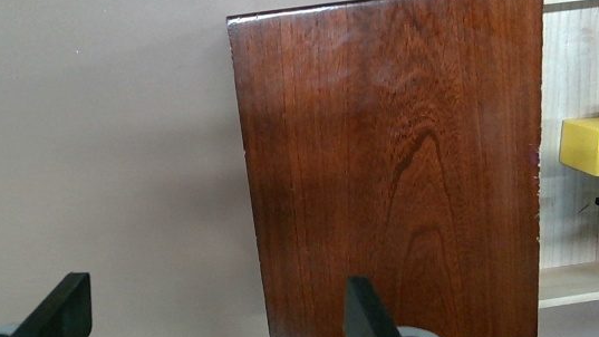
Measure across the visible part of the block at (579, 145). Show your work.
Actual size ≈ 5.6 cm
Edges: (579, 118), (579, 171)
Size in the image = 171 − 118 = 53 px
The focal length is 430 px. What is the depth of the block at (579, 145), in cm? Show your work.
Depth = focal length × actual size ÷ size in the image = 430 × 5.6 ÷ 53 = 45.4 cm
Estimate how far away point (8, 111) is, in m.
0.567
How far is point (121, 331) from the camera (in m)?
0.638
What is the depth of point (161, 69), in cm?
56.0
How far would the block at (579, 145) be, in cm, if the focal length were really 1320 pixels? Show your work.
Depth = focal length × actual size ÷ size in the image = 1320 × 5.6 ÷ 53 = 139.5 cm
